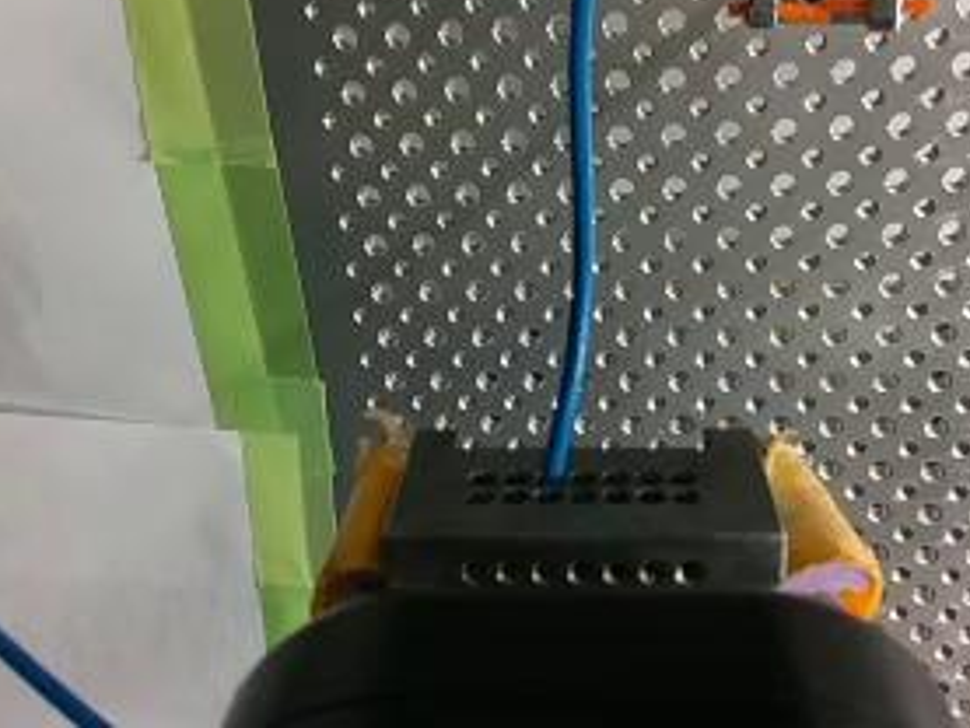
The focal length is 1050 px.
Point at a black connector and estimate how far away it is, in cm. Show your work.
Position in the image: (607, 547)
Edges: (393, 509), (775, 509)
Size in pixels = 775 - 393 = 382 px
Real size: about 4.3 cm
Distance from the camera = focal length * real size / size in pixels = 1050 * 4.3 / 382 = 11.8 cm
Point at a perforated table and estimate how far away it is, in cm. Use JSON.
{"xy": [905, 292], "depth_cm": 39.9}
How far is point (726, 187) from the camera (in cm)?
39.7
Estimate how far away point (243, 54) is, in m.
0.397
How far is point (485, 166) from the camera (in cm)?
40.2
